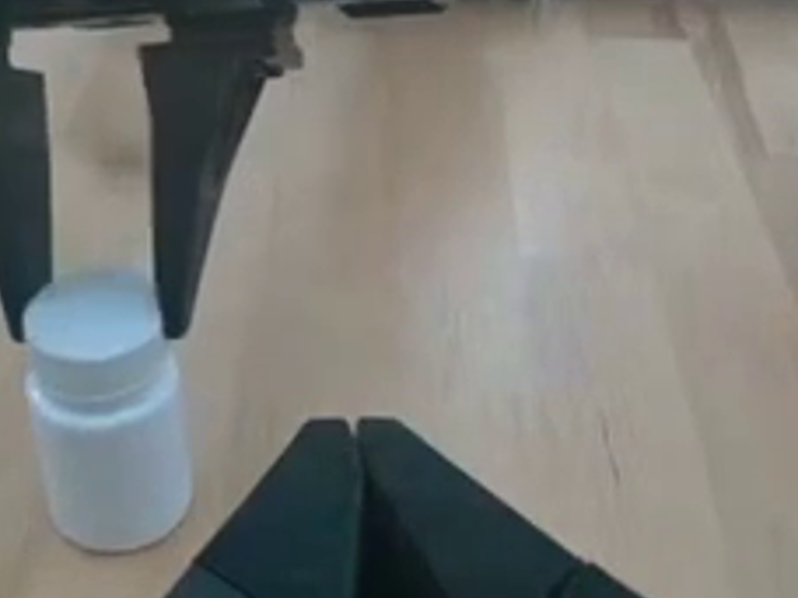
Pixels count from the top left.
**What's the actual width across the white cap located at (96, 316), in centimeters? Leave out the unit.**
3

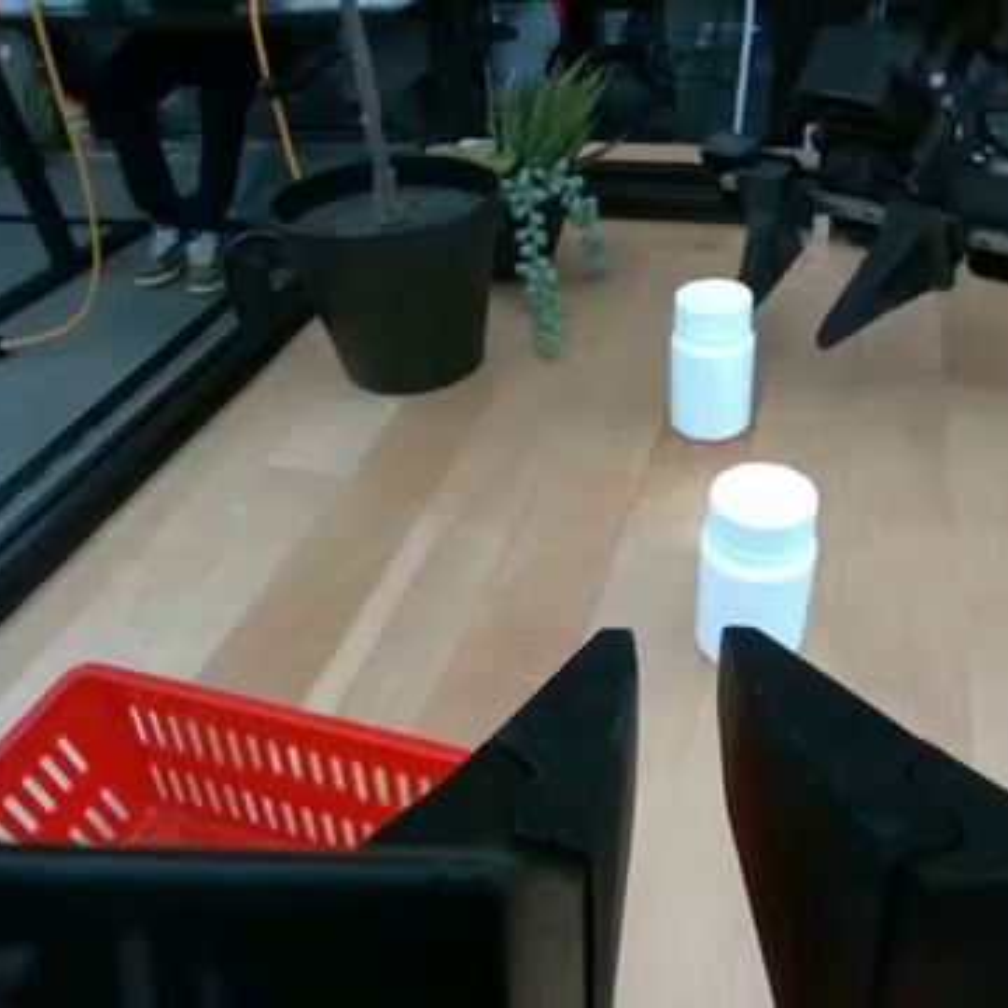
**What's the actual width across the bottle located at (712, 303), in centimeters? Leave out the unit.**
4

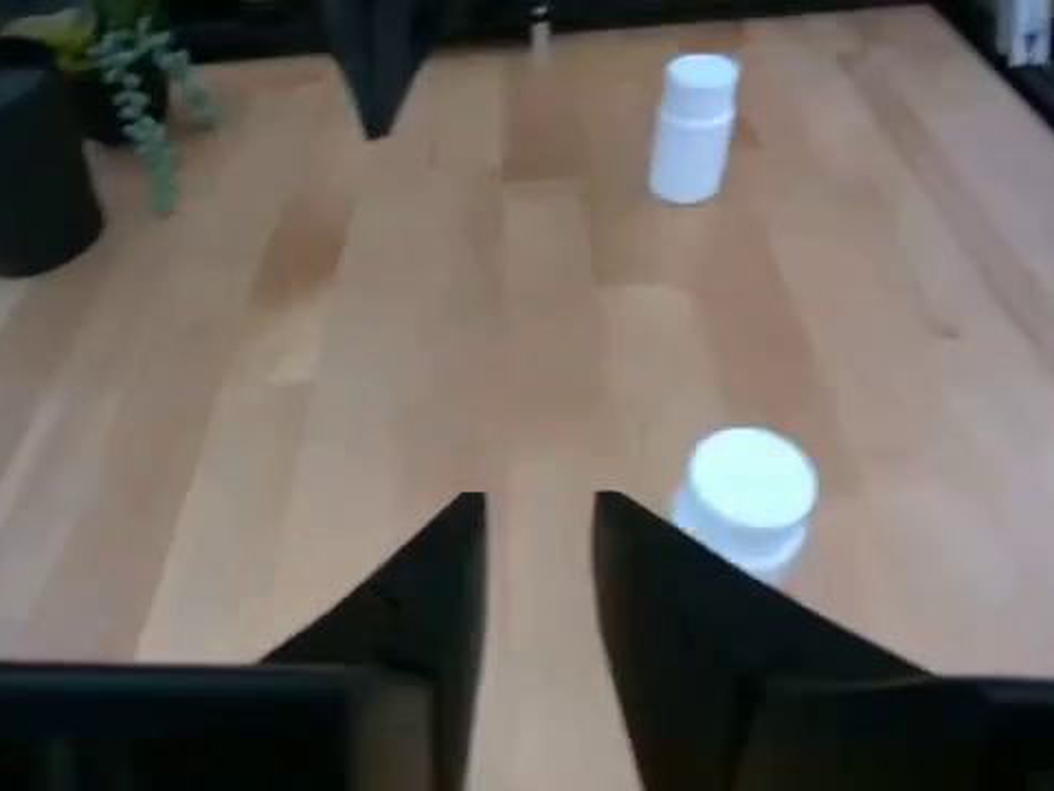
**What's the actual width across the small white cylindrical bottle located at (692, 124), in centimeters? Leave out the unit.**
4

